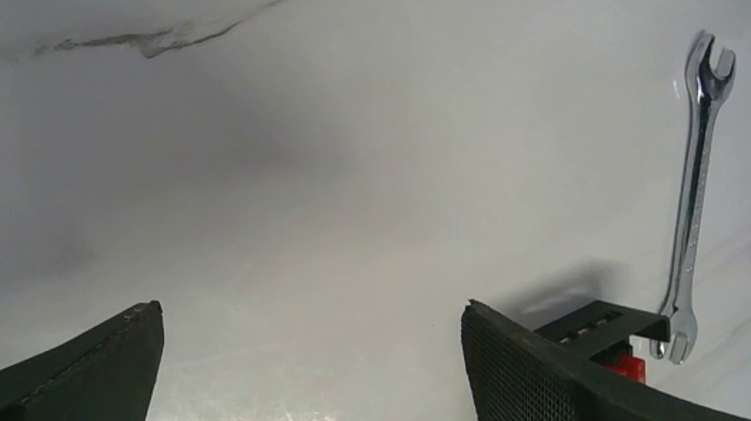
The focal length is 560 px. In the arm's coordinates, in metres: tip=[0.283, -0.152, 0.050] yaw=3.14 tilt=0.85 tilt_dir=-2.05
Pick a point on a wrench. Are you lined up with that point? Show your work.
Wrench: at (708, 86)
Where the gripper would land if lowered straight down: (232, 278)
Error right in the image ~ 0.262 m
Error up in the image ~ 0.076 m
Image right, in the arm's axes = (cos(yaw), sin(yaw)) = (cos(3.14), sin(3.14)) = (-1.000, 0.002)
Image up, in the arm's axes = (-sin(yaw), cos(yaw)) = (-0.002, -1.000)
Move = error right * image right + error up * image up = 0.262 * (-1.000, 0.002) + 0.076 * (-0.002, -1.000) = (-0.262, -0.075) m
Goal = tip + move = (0.283, -0.152) + (-0.262, -0.075) = (0.021, -0.227) m
Distance to move = sqrt((-0.262)**2 + (-0.075)**2) = 0.273 m
Lined up (within 0.02 m)? 0.273 >= 0.02, so no
